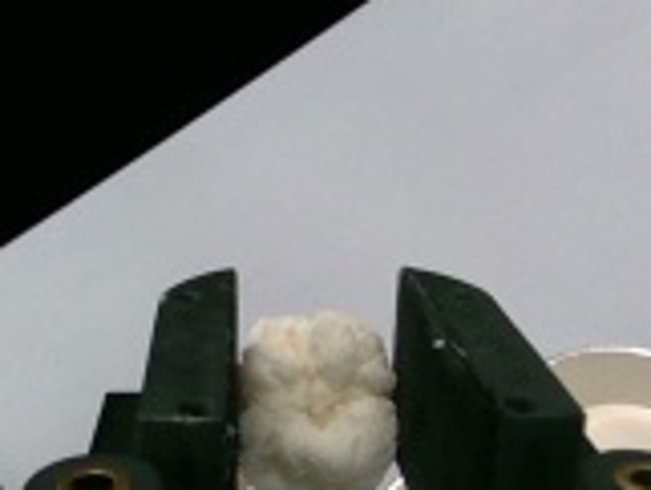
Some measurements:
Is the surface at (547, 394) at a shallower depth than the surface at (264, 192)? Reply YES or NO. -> YES
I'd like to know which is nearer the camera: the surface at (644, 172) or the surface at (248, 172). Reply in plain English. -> The surface at (644, 172) and the surface at (248, 172) differ in depth, and the closer of them is the surface at (644, 172).
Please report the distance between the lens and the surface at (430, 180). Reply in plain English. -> The picture puts the surface at (430, 180) at a depth of 39.6 centimetres.
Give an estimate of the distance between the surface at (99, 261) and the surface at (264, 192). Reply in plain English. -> The distance from the surface at (99, 261) to the surface at (264, 192) is 9.7 centimetres.
